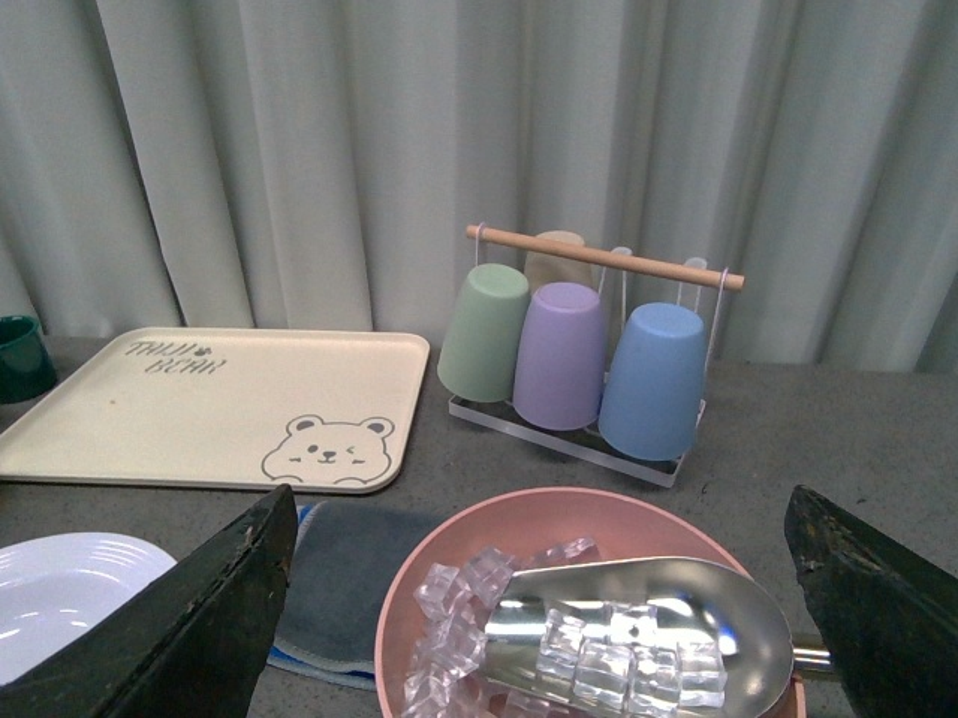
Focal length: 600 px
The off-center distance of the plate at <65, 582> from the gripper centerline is 29.4 cm left.
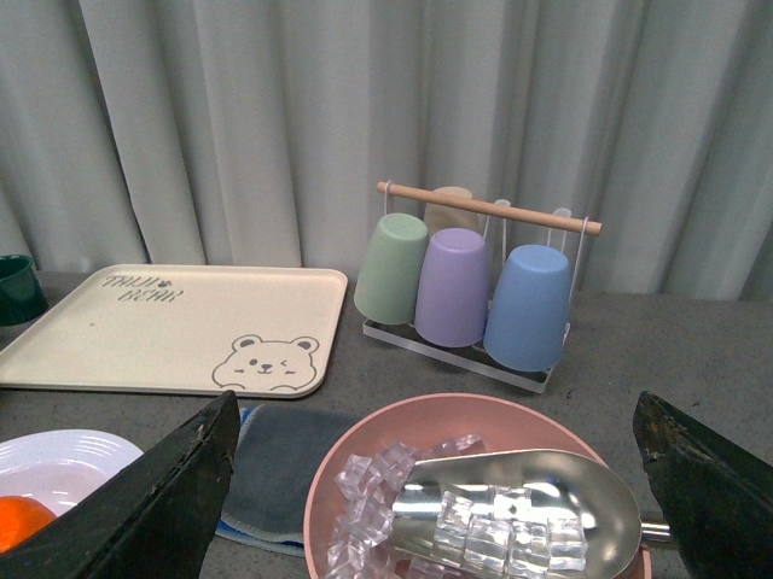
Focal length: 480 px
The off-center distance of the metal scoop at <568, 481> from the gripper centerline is 10.5 cm right.
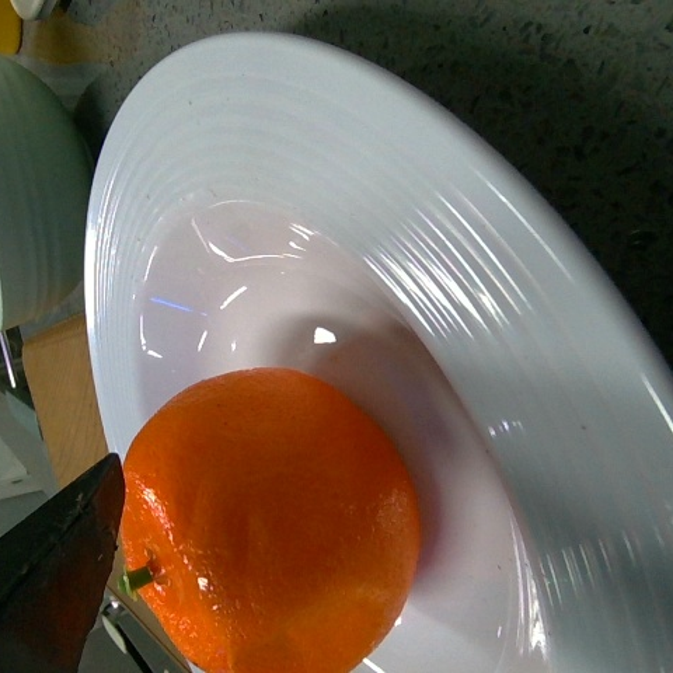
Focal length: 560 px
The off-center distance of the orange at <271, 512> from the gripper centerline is 1.2 cm left.
